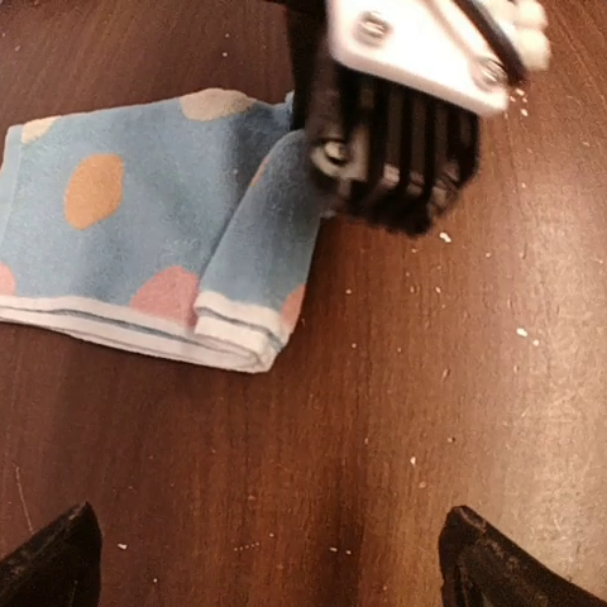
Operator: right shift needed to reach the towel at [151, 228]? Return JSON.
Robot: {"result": false}
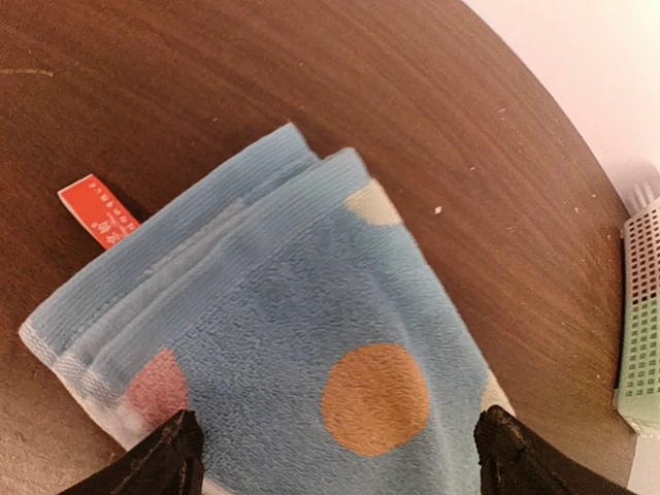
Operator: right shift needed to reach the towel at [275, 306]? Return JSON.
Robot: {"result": false}
